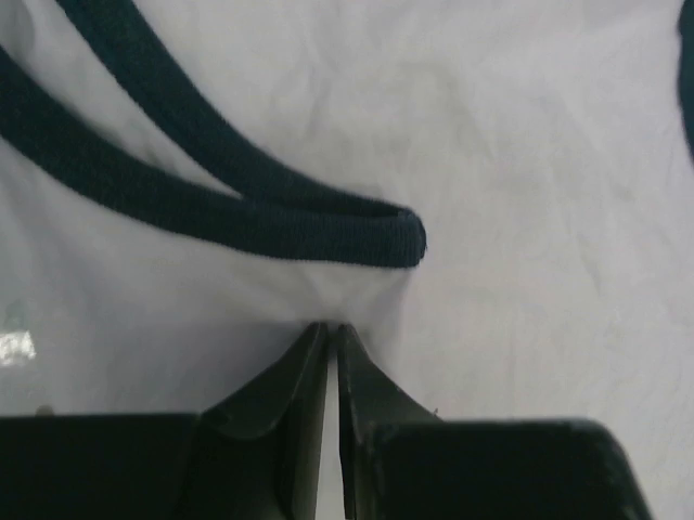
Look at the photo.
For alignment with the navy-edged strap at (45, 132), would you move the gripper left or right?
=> Left, that's it.
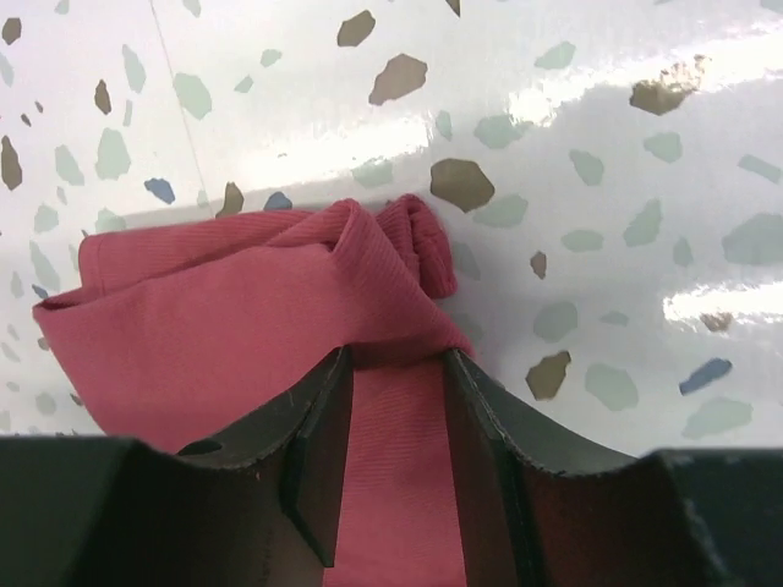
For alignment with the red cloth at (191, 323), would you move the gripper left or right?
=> Left, that's it.
